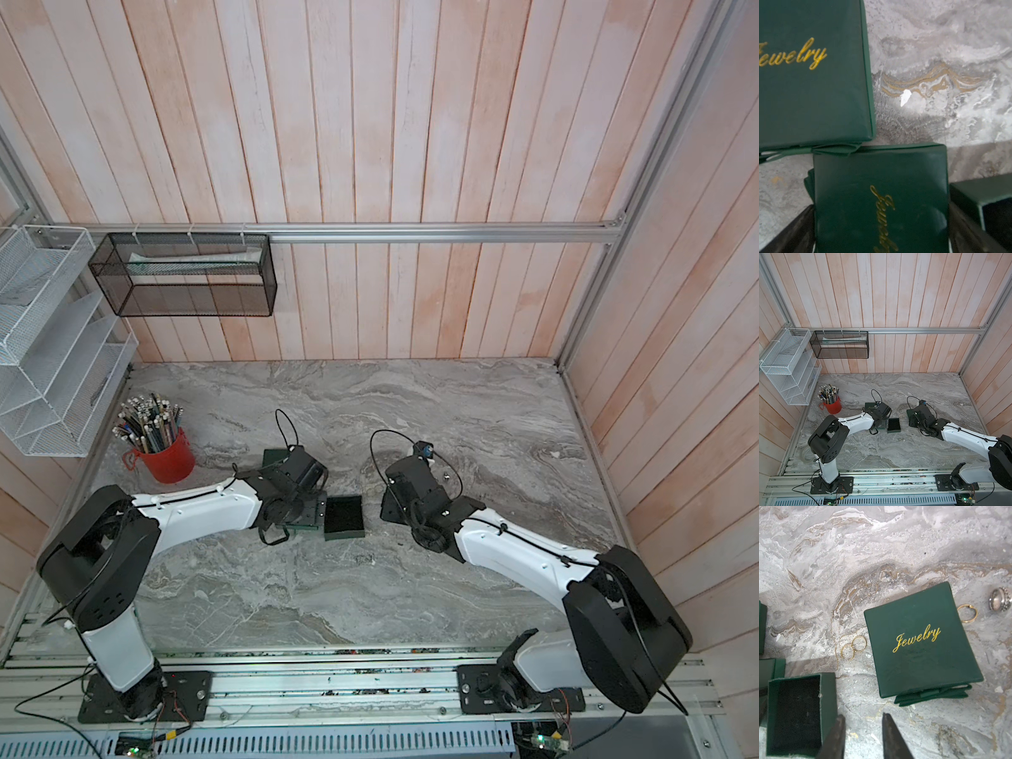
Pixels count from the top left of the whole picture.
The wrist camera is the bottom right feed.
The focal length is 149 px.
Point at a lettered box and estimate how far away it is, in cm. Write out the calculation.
Position in the image: (921, 642)
Endpoints: (875, 668), (966, 635)
Size in the image = √((966 − 875)² + (668 − 635)²) = 97 px
Physical size ≈ 8.4 cm
Distance from the camera = focal length × physical size / size in the image = 149 × 8.4 / 97 = 12.9 cm
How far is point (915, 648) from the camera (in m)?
0.138
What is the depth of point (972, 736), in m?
0.140
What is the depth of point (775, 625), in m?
0.254
